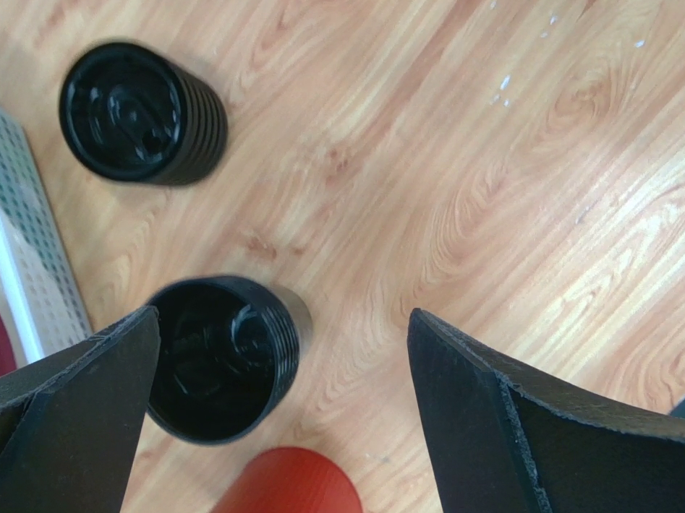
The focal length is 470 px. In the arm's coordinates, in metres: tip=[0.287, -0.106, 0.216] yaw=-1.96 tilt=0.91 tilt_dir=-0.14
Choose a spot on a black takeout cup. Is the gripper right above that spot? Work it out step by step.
Black takeout cup: pixel (223, 358)
Going straight down, the gripper lands at: (370, 289)
Gap right in the picture ≈ -0.089 m
Gap up in the picture ≈ -0.046 m
Picture right, in the arm's axes = (cos(yaw), sin(yaw)) = (cos(-1.96), sin(-1.96)) = (-0.379, -0.925)
Picture up, in the arm's axes = (-sin(yaw), cos(yaw)) = (0.925, -0.379)
Move = gap right · picture right + gap up · picture up = -0.089 · (-0.379, -0.925) + (-0.046) · (0.925, -0.379) = (-0.009, 0.100) m
Goal = tip + move = (0.287, -0.106) + (-0.009, 0.100) = (0.278, -0.006) m
Distance to move = √((-0.009)² + 0.100²) = 0.100 m
Lined up (within 0.02 m)? 0.100 ≥ 0.02, so no
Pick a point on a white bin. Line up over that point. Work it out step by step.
White bin: pixel (22, 217)
Going straight down, the gripper lands at: (370, 289)
Gap right in the picture ≈ -0.264 m
Gap up in the picture ≈ 0.053 m
Picture right, in the arm's axes = (cos(yaw), sin(yaw)) = (cos(-1.96), sin(-1.96)) = (-0.379, -0.925)
Picture up, in the arm's axes = (-sin(yaw), cos(yaw)) = (0.925, -0.379)
Move = gap right · picture right + gap up · picture up = -0.264 · (-0.379, -0.925) + 0.053 · (0.925, -0.379) = (0.149, 0.224) m
Goal = tip + move = (0.287, -0.106) + (0.149, 0.224) = (0.436, 0.118) m
Distance to move = √(0.149² + 0.224²) = 0.269 m
Lined up before moving (within 0.02 m)? 0.269 ≥ 0.02, so no
